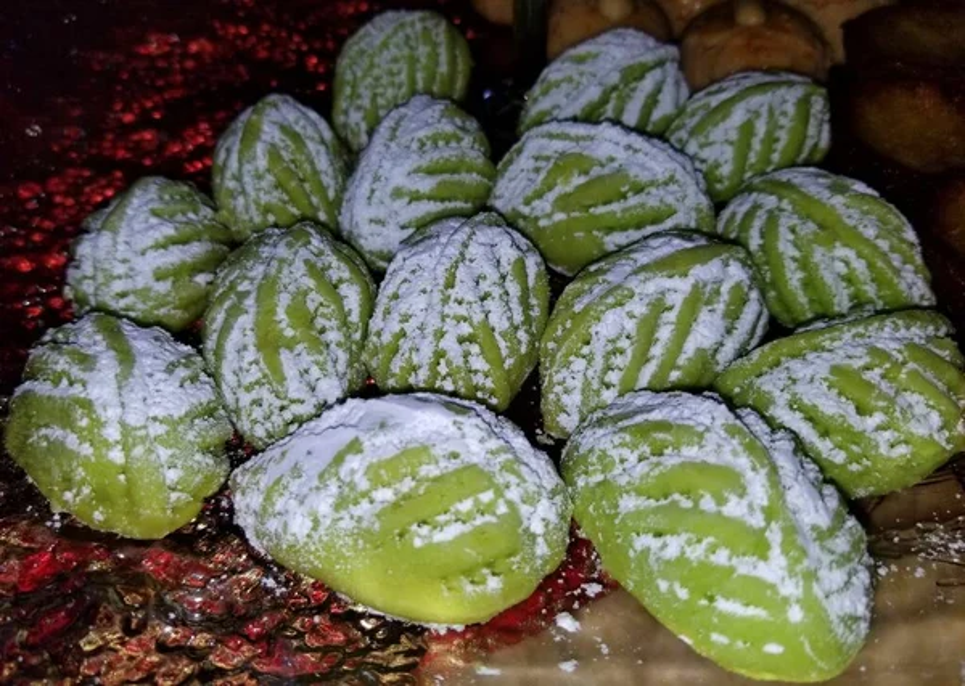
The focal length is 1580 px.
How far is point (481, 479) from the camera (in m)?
0.248
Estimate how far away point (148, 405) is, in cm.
26.4
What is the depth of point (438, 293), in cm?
27.2
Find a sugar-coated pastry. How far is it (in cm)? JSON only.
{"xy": [409, 506], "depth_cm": 24.7}
